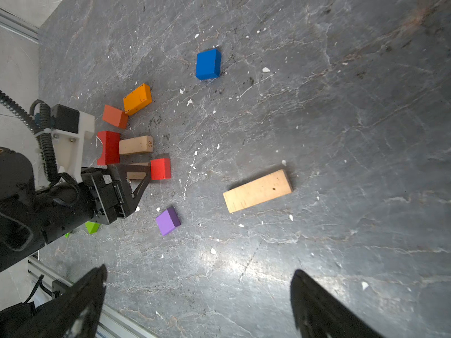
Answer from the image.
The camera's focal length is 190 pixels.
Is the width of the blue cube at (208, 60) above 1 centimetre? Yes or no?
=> Yes.
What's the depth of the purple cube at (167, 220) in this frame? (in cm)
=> 28.6 centimetres.
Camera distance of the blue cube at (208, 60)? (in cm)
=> 25.0 centimetres.
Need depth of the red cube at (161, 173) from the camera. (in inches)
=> 11.6 inches.
